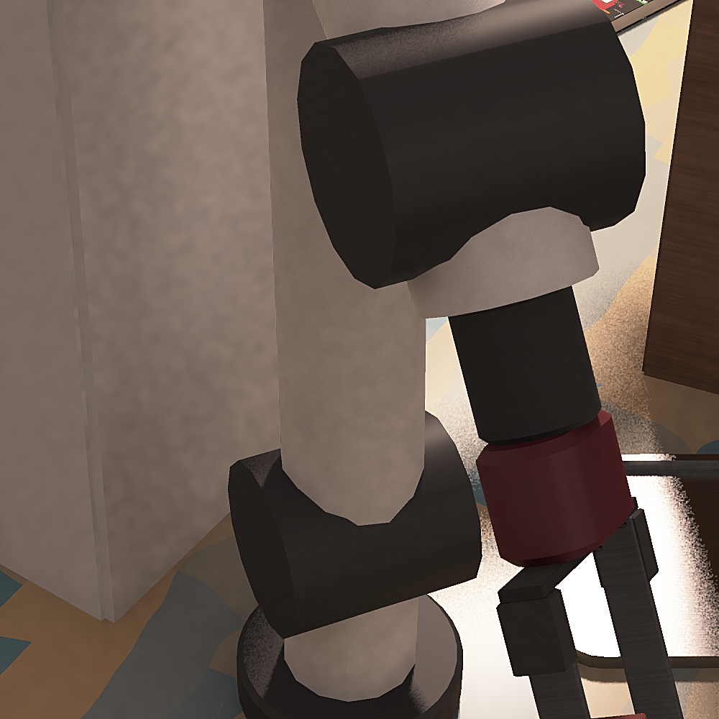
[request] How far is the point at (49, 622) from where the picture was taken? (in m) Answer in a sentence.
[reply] The camera is separated from the point at (49, 622) by 1.43 meters.
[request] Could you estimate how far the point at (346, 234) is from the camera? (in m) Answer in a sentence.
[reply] The photo places the point at (346, 234) at a depth of 0.97 meters.
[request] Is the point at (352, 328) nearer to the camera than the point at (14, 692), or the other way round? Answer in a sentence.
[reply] Comparing how far the point at (14, 692) and the point at (352, 328) are from the camera, the nearer is the point at (352, 328).
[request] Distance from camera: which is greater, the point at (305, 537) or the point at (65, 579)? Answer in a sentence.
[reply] Between the point at (305, 537) and the point at (65, 579), the more distant from the lens is the point at (65, 579).
